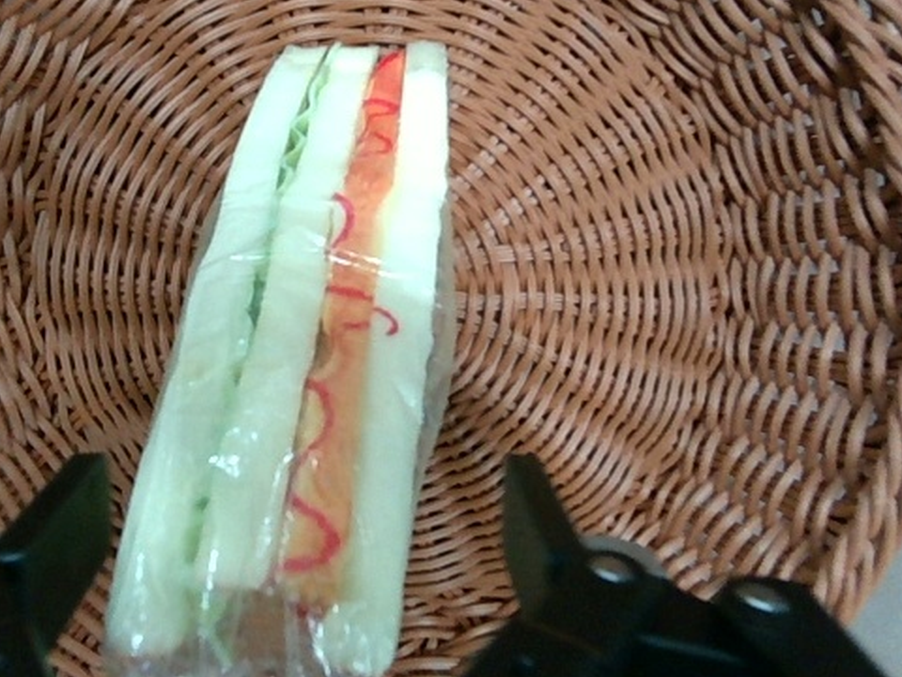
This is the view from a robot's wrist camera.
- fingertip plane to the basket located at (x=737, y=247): 6 centimeters.
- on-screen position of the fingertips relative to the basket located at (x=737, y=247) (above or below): Below.
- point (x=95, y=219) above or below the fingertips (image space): Above.
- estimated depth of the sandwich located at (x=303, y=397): 13 centimeters.
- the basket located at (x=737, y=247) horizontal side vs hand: Right.
